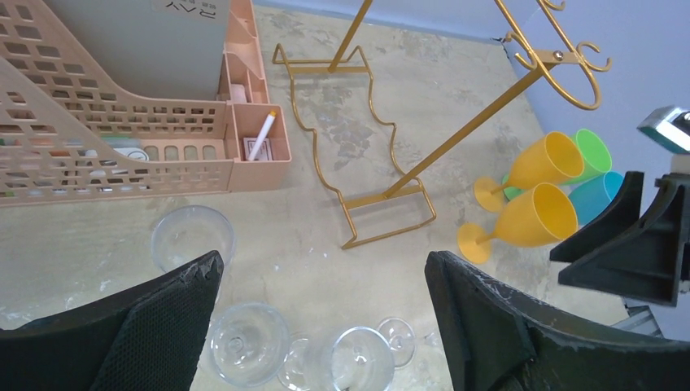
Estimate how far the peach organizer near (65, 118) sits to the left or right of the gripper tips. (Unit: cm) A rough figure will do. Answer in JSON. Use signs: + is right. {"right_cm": -22}
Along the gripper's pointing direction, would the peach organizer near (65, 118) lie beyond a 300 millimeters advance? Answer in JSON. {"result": false}
